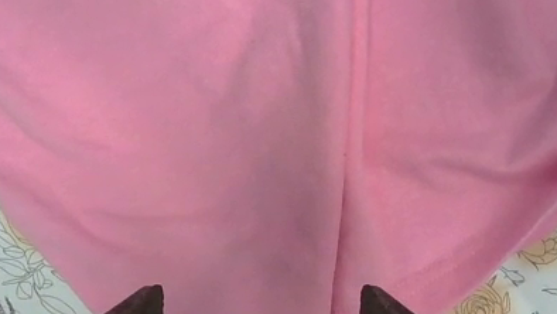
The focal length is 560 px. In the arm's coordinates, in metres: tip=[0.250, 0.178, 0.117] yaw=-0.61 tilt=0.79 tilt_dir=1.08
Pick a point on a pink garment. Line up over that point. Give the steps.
Pink garment: pixel (262, 99)
Spot straight below the gripper: (287, 254)
Error right in the image ≈ -0.012 m
Error up in the image ≈ 0.066 m
Image right, in the arm's axes = (cos(yaw), sin(yaw)) = (cos(-0.61), sin(-0.61)) = (0.820, -0.573)
Image up, in the arm's axes = (-sin(yaw), cos(yaw)) = (0.573, 0.820)
Move = error right × image right + error up × image up = -0.012 × (0.820, -0.573) + 0.066 × (0.573, 0.820) = (0.028, 0.061) m
Target = tip + move = (0.250, 0.178) + (0.028, 0.061) = (0.278, 0.239) m
Distance to move = √(0.028² + 0.061²) = 0.067 m
Lined up before moving (within 0.02 m)? 0.067 ≥ 0.02, so no
